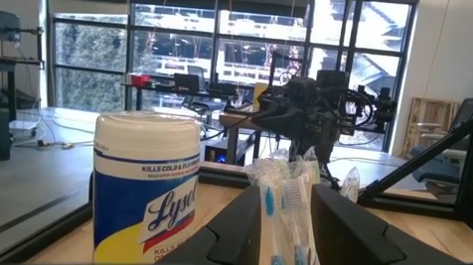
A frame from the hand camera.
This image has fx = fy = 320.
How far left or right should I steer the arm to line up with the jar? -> 11.9 cm to the left
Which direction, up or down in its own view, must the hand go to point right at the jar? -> Down
